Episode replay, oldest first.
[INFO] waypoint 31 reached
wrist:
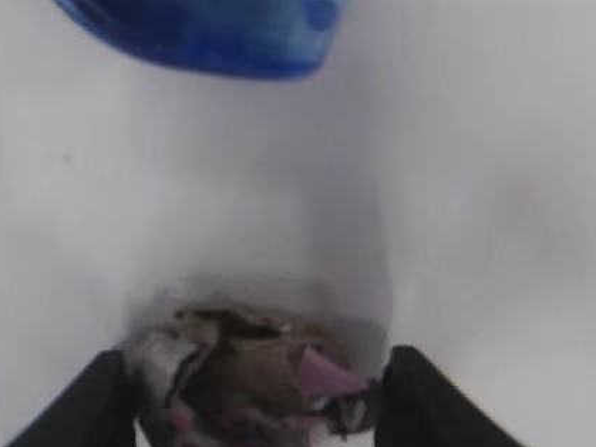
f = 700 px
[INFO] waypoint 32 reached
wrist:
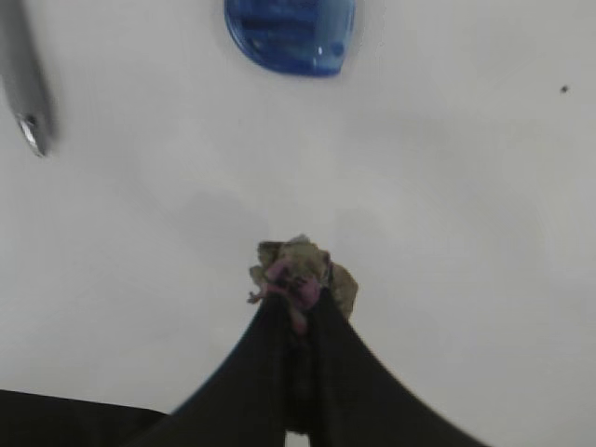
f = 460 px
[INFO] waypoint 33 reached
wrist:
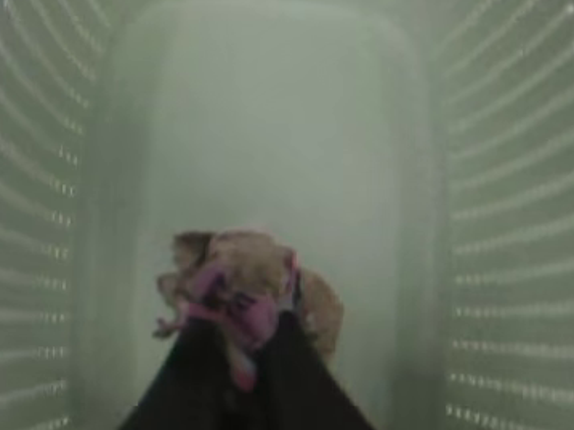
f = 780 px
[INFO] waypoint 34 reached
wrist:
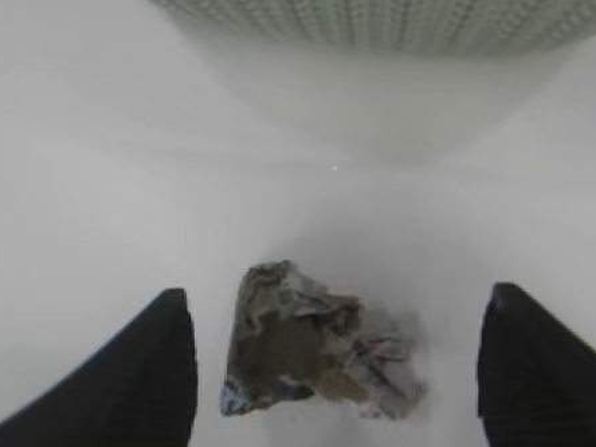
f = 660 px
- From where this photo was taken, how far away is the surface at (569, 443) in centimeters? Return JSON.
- {"estimate_cm": 8.0}
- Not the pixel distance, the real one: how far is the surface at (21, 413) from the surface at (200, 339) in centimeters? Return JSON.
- {"estimate_cm": 8.0}
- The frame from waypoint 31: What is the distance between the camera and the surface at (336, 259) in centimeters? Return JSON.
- {"estimate_cm": 11.8}
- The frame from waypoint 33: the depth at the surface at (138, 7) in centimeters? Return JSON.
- {"estimate_cm": 28.9}
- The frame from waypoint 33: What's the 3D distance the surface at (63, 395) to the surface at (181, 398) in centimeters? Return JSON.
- {"estimate_cm": 17.8}
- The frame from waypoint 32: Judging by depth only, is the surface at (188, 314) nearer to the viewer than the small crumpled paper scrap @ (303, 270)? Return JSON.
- {"estimate": false}
